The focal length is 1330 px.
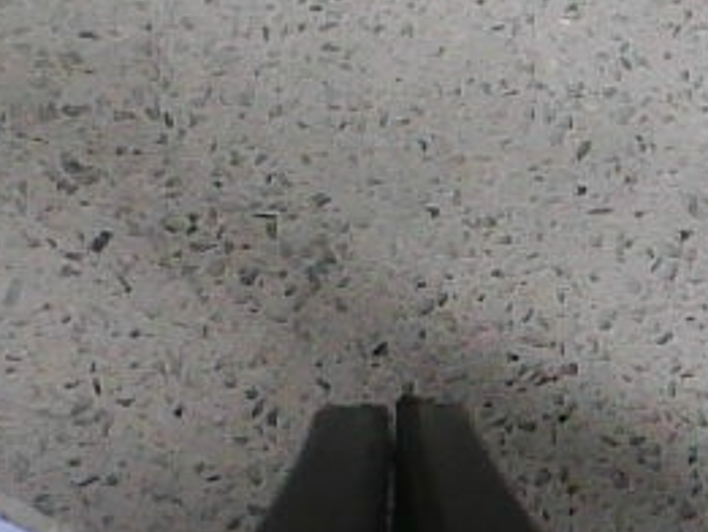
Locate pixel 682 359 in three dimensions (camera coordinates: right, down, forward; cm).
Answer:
(5.1, 1.5, 20.9)

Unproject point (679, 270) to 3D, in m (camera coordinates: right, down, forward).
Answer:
(0.052, 0.001, 0.214)

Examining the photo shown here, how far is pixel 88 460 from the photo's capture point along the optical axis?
19.7cm

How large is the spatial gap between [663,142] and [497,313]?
43mm

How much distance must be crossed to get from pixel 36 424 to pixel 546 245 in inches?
3.27

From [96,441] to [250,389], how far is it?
2.3 centimetres

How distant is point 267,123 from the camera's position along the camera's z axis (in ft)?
0.720

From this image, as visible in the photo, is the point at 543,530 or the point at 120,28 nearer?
the point at 543,530

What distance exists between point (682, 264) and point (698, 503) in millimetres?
38

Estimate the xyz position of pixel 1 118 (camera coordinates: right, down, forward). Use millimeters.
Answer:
(-57, -24, 217)

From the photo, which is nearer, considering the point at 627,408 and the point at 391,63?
the point at 627,408

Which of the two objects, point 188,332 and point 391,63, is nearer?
point 188,332

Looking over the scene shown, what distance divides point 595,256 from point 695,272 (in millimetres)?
16

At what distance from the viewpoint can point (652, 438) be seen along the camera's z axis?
203 mm

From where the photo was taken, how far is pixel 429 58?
227 millimetres

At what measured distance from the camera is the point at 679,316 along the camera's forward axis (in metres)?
0.211

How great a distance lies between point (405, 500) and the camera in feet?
0.311

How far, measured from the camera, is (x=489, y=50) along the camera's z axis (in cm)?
22.9

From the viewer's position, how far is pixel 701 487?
0.201m

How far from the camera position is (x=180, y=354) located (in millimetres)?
203
